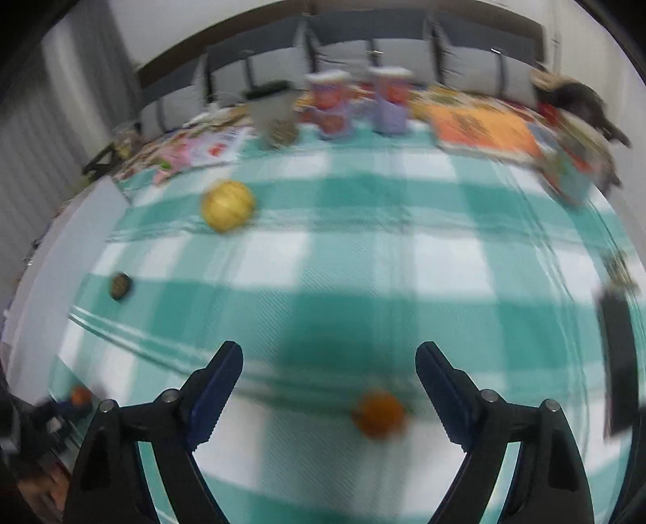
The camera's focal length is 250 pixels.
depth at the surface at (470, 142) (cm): 29.3
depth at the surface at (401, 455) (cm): 12.9
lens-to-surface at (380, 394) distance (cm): 14.5
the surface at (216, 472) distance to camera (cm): 13.3
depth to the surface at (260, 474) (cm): 13.2
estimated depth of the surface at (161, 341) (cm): 20.7
